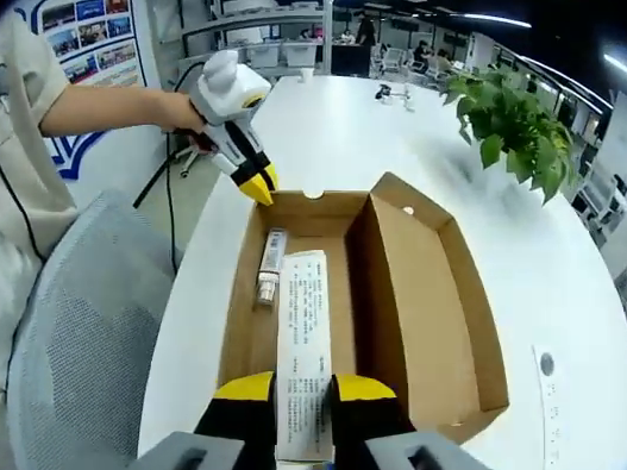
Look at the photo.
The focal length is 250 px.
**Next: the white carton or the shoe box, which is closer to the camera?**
The white carton, by the look of it.

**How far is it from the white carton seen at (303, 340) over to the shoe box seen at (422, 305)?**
Close to 17.7 cm.

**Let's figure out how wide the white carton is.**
roughly 2.7 cm

